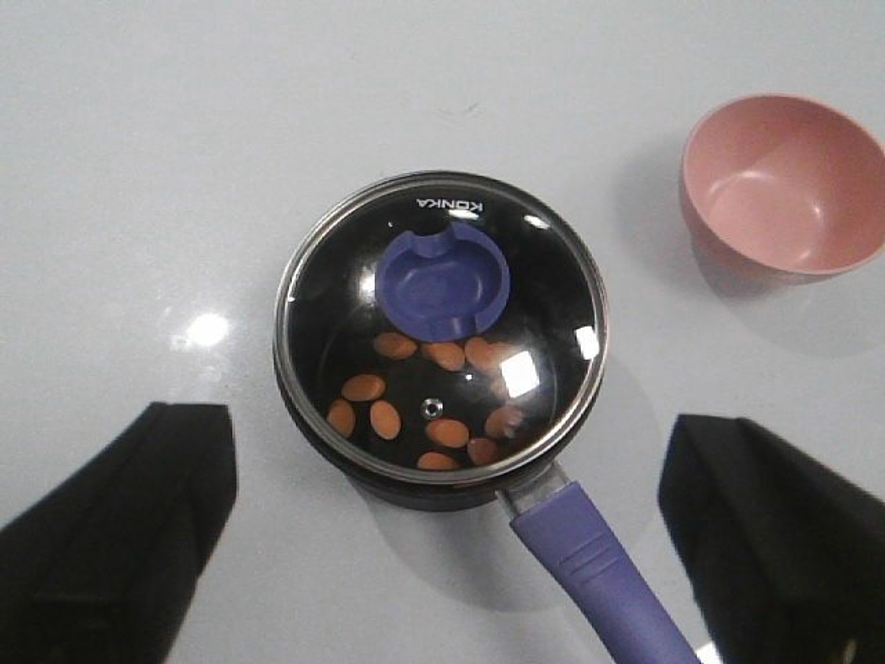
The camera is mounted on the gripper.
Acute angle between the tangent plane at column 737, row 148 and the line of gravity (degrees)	31
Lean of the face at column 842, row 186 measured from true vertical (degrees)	31
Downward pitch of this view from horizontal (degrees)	68
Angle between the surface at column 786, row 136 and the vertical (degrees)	24
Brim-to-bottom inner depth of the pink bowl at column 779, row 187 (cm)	4.9
